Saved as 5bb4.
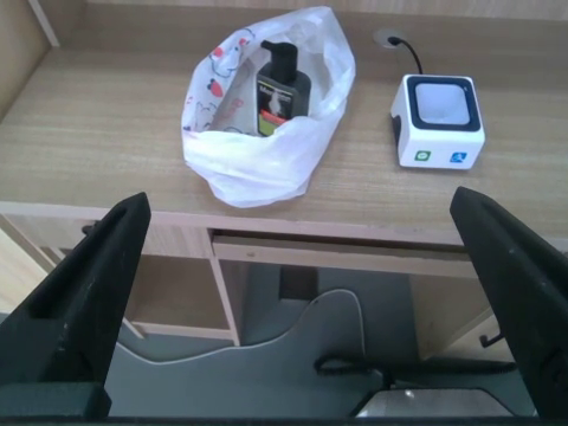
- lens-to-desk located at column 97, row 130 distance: 0.546 metres.
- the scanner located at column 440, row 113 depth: 0.505 metres.
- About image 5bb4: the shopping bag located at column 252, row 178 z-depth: 0.442 metres.
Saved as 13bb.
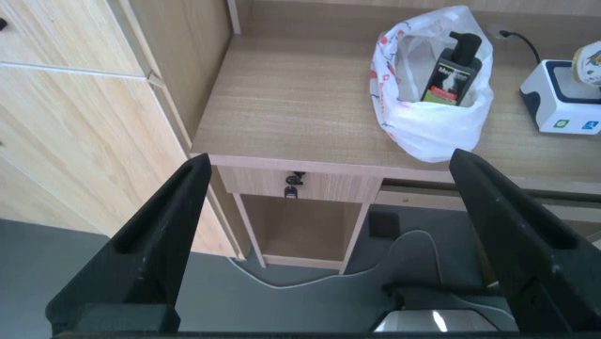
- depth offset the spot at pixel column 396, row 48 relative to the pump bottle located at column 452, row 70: 0.112 metres.
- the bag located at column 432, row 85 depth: 0.511 metres.
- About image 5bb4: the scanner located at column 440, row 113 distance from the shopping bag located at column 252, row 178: 0.256 metres.
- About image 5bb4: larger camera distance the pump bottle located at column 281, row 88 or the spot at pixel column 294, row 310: The spot at pixel column 294, row 310.
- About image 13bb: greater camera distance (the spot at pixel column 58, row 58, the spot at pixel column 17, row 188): The spot at pixel column 17, row 188.
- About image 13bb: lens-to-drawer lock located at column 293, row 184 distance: 0.531 metres.
